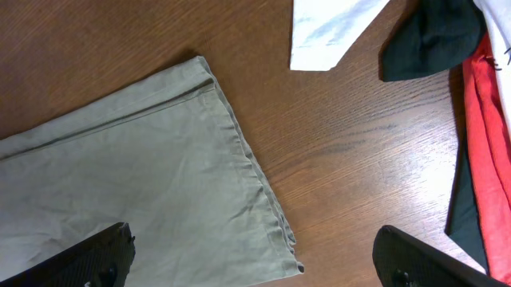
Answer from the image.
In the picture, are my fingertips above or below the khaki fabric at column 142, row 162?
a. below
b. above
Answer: a.
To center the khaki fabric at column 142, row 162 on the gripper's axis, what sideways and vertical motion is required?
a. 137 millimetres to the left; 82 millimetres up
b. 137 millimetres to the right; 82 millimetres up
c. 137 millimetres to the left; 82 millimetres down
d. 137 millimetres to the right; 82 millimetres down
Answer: c.
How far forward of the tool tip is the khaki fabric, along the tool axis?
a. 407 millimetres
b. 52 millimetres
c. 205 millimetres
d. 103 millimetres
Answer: c.
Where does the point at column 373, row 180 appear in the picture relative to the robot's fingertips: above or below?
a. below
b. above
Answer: b.
